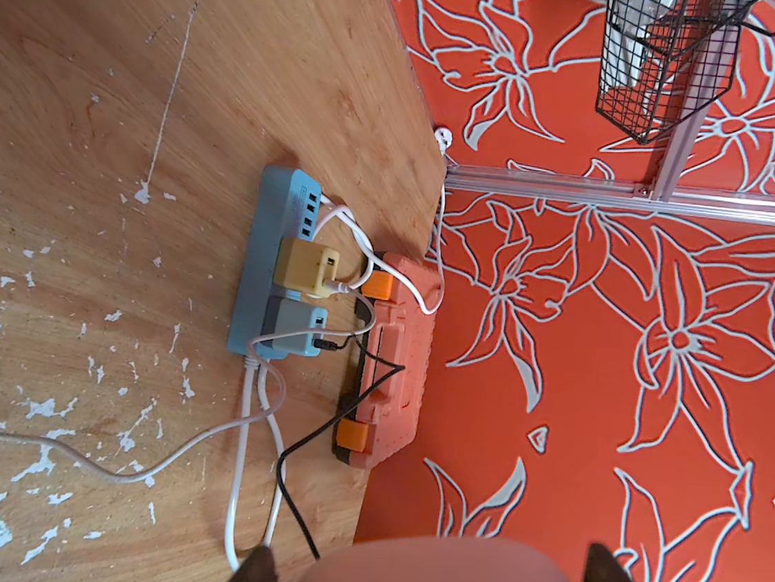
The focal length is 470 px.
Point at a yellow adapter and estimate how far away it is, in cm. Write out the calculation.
Location: (306, 262)
Endpoints: (277, 260), (336, 275)
Apparent size = √((336 - 277)² + (275 - 260)²) = 61 px
Actual size ≈ 5.1 cm
Depth = focal length · actual size / apparent size = 470 · 5.1 / 61 = 39.3 cm
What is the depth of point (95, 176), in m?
0.275
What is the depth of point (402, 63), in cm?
65.0
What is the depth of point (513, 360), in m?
0.860
